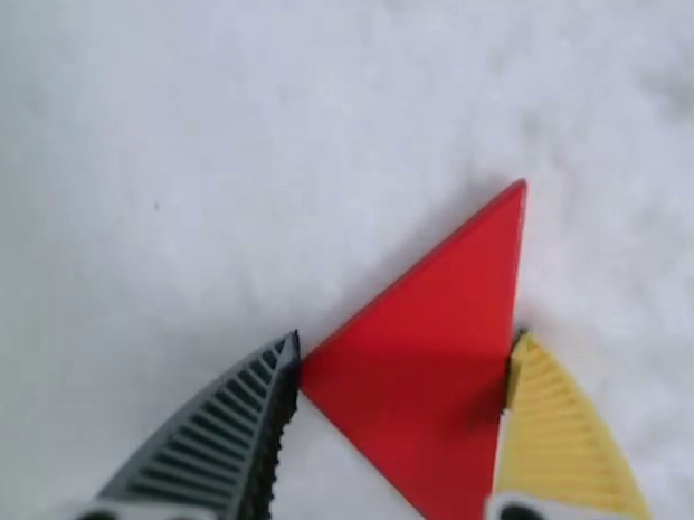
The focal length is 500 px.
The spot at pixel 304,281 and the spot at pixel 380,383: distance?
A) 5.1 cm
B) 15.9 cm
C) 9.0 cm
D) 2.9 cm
D

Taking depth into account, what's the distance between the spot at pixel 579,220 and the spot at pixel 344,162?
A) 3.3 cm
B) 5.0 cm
B

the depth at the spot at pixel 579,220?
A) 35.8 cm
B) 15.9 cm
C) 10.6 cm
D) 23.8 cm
C

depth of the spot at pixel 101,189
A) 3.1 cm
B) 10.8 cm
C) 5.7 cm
B

